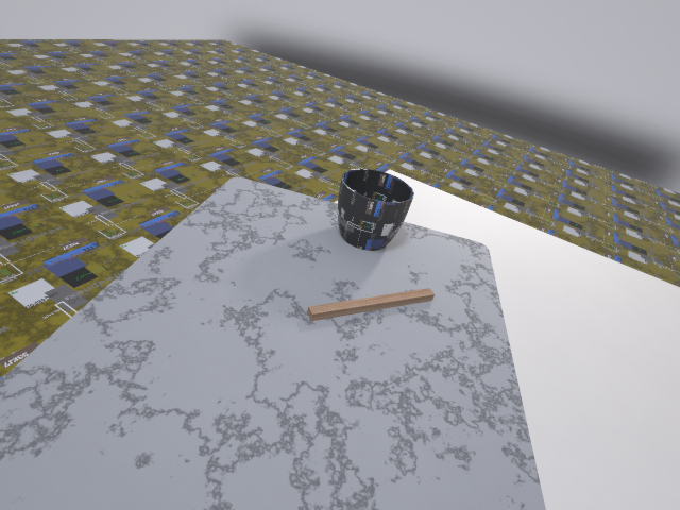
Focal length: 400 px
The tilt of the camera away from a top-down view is 56°.
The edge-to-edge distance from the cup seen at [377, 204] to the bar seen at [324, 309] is 3.4 in.
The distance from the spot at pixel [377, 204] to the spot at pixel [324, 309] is 5.8 in.
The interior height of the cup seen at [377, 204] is 2.9 in.
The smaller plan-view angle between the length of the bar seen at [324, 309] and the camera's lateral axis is 24°.
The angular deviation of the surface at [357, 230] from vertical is 12°.
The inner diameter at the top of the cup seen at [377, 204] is 3.6 in.
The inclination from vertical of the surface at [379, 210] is 2°.
